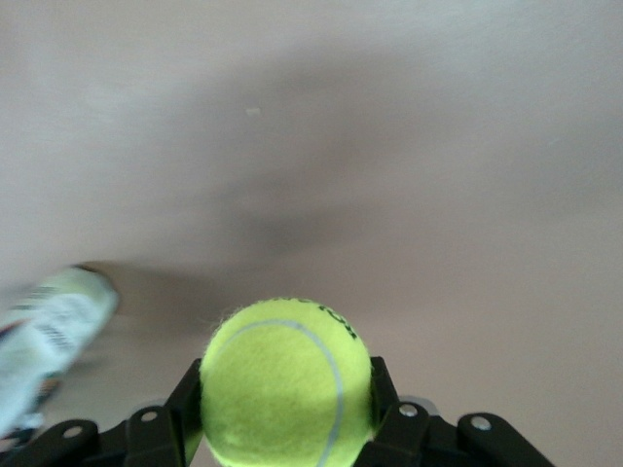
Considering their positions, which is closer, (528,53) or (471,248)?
(528,53)

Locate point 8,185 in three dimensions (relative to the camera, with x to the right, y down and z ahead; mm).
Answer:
(-310, -51, 378)

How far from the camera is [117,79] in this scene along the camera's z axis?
30.8 cm

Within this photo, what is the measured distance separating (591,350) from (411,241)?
203 millimetres

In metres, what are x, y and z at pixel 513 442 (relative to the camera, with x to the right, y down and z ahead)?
(0.051, 0.053, 0.095)

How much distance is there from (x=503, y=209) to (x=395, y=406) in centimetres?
23.8

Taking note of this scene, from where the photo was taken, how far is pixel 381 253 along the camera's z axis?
34.0cm

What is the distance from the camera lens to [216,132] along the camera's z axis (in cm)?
31.5

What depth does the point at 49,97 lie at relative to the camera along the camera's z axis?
1.072ft

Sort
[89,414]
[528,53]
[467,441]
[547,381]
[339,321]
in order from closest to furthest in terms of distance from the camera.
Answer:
1. [467,441]
2. [339,321]
3. [528,53]
4. [547,381]
5. [89,414]

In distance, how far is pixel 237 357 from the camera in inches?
4.79

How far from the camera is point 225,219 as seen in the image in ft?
1.16

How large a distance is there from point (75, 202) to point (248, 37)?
243mm

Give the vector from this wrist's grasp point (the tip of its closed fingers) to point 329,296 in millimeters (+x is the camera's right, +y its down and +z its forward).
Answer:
(26, 1, 209)

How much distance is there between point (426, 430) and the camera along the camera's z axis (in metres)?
0.10

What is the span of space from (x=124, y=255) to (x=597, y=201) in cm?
43.4

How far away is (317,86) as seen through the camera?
284 mm

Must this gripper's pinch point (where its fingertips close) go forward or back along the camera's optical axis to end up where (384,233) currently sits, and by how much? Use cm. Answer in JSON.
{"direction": "forward", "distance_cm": 16.6}

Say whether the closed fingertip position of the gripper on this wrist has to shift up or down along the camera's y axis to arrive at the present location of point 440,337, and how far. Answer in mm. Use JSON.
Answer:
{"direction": "down", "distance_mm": 41}

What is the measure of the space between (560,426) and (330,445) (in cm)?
41.0

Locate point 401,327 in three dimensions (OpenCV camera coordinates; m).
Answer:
(0.087, 0.092, 0.374)

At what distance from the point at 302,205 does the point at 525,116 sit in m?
0.18

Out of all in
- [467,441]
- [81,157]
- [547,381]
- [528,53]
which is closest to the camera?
[467,441]

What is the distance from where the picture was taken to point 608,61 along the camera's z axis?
0.804 feet

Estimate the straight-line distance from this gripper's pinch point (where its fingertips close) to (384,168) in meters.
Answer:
0.19
